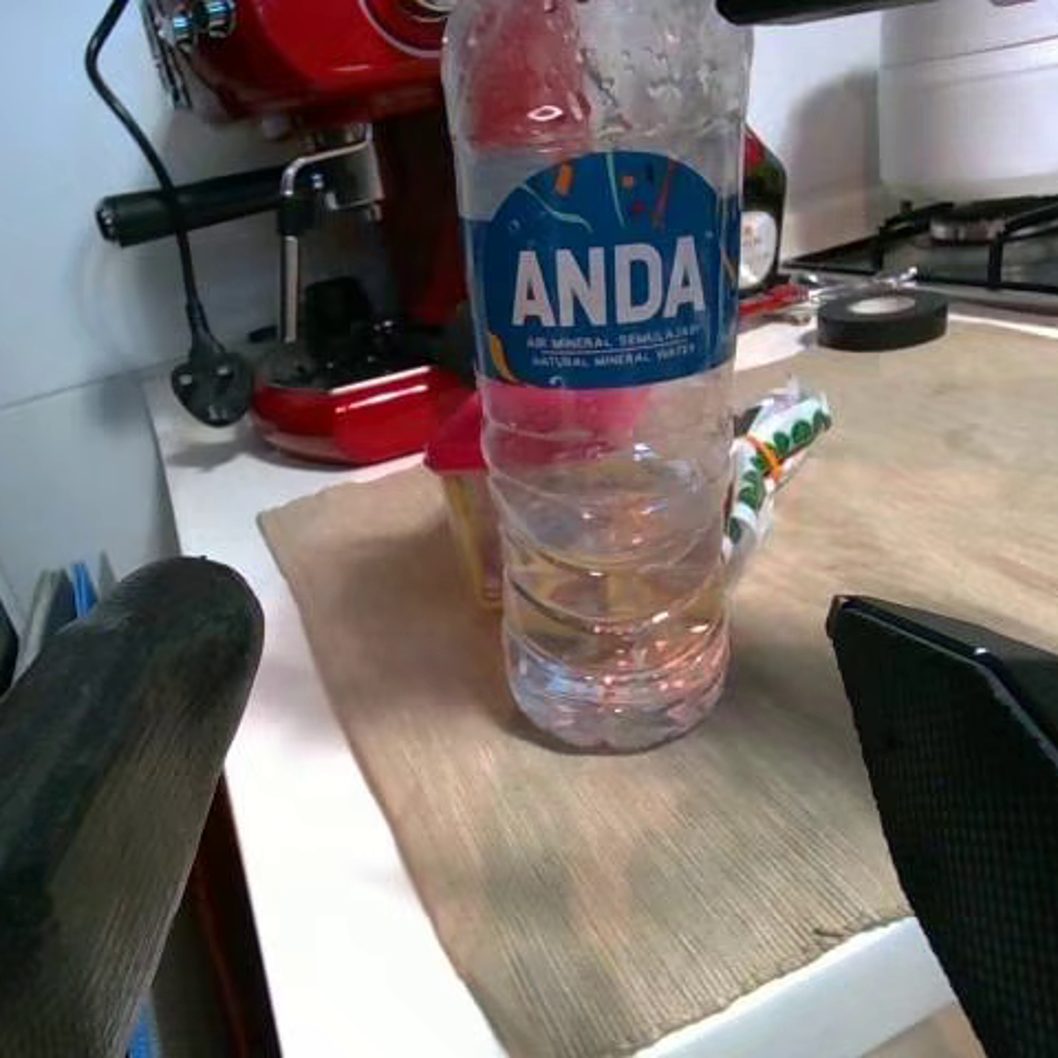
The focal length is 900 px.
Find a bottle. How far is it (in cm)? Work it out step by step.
Position in the image: (611, 375)
Edges: (479, 375), (732, 375)
Size in pixels = 732 - 479 = 253 px
Actual size ≈ 5.6 cm
Depth = focal length · actual size / size in pixels = 900 · 5.6 / 253 = 19.9 cm
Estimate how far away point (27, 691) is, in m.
0.07
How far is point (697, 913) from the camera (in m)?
0.18
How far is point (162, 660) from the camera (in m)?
0.07
